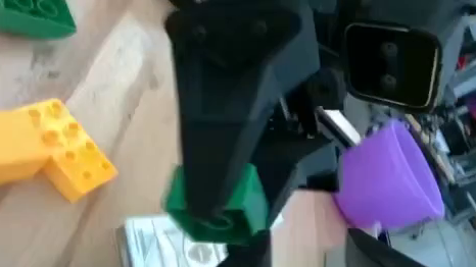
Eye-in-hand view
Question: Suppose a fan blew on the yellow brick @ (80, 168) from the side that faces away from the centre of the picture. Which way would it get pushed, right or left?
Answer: right

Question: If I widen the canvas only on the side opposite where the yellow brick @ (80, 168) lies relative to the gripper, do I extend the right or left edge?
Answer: right

